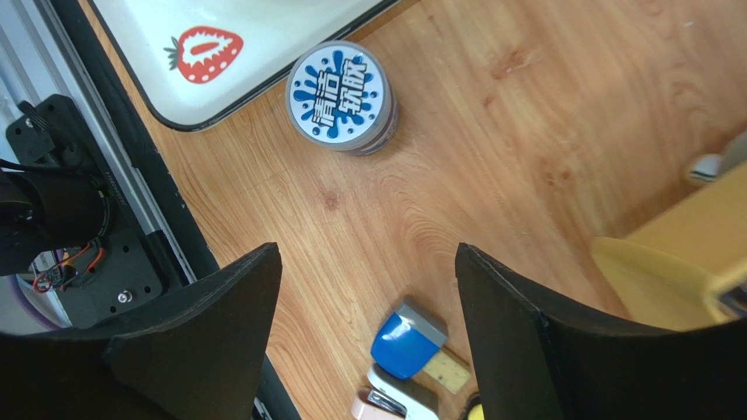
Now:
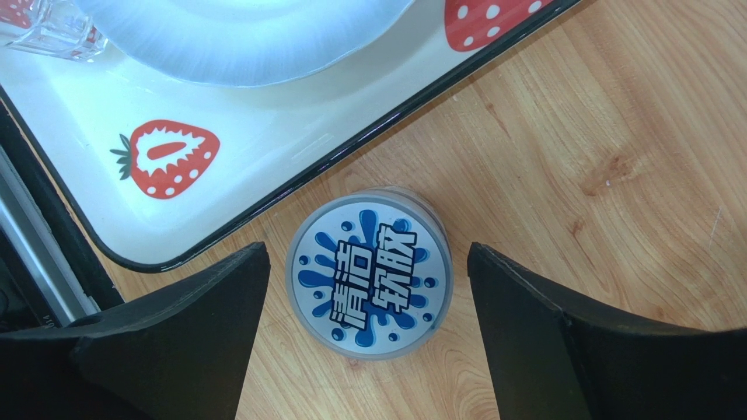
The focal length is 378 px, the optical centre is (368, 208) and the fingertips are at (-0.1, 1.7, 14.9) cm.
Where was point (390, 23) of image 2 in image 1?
out of view
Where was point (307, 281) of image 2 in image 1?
[298, 97]
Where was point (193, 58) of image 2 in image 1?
out of view
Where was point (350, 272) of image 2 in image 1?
[325, 90]
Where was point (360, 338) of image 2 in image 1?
[330, 132]
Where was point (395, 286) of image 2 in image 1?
[352, 98]
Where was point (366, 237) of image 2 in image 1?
[336, 67]
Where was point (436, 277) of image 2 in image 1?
[377, 91]
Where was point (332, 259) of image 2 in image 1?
[315, 82]
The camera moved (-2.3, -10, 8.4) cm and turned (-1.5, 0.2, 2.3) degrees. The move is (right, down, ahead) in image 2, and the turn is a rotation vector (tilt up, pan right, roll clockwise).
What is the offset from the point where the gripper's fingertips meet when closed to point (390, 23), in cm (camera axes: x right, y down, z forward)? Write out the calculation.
Same point in image 1: out of view, so can't triangulate
Depth ~ 15.4 cm
Right of the camera = (x - centre x) * depth / focal length = (390 - 368) * 15.4 / 378 = 0.9 cm
Down from the camera = (y - centre y) * depth / focal length = (23 - 208) * 15.4 / 378 = -7.5 cm
Offset = (right, down, depth) - fingertips = (0.9, -7.5, 15.4) - (-0.1, 1.7, 14.9) = (1.0, -9.2, 0.5) cm
Is that point where the fingertips would close? no
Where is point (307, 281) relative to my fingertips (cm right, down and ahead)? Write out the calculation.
Same point in image 1: (298, 97)
Lens distortion: small
Corrected for the turn = (298, 97) rotated by (1.5, -0.2, -2.3) degrees = (291, 89)
Parallax in y = 89 - 281 = -192 px
Pixels from centre = 89 - 208 = -119 px
Depth = (focal length * move down - pixels from centre * move ahead) / parallax = (378 * (-10) - (-119) * 8.4) / (-192) = (-3780 - (-999.6)) / (-192) = -2780.4 / (-192) = 14.5 cm
Right of the camera = (x - centre x) * depth / focal length = (307 - 368) * 14.5 / 378 = -2.3 cm
Down from the camera = (y - centre y) * depth / focal length = (281 - 208) * 14.5 / 378 = 2.8 cm
Offset = (right, down, depth) - fingertips = (-2.3, 2.8, 14.5) - (-0.1, 1.7, 14.9) = (-2.2, 1.1, -0.4) cm
Is that point where the fingertips would close? maybe
